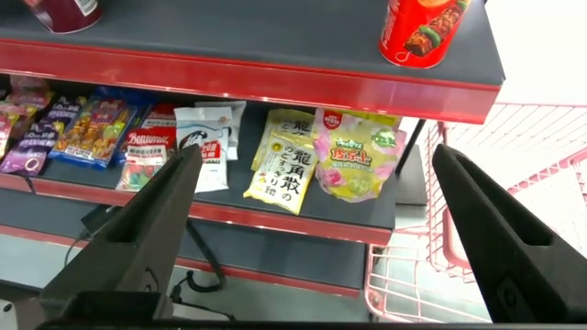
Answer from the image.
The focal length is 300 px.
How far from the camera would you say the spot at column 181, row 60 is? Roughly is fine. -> approximately 12 in
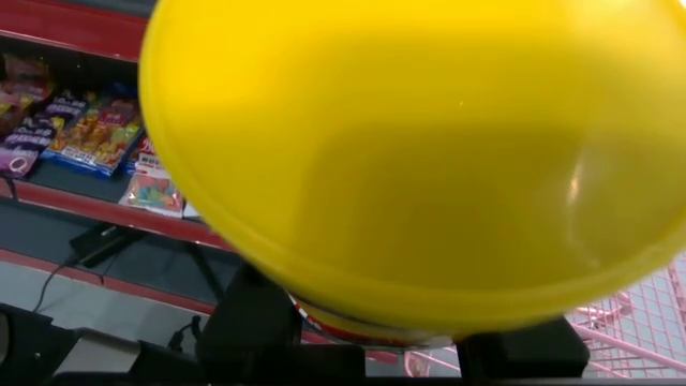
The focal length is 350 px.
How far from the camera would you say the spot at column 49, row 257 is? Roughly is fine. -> approximately 40 in
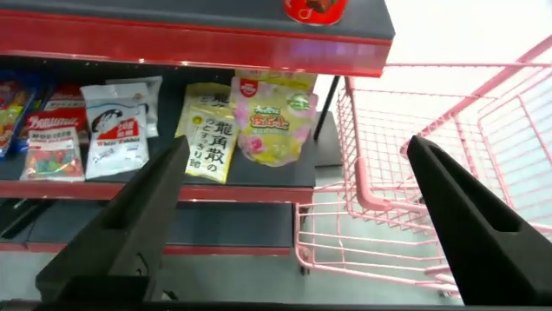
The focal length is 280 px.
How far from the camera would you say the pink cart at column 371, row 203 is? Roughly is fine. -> approximately 17 in
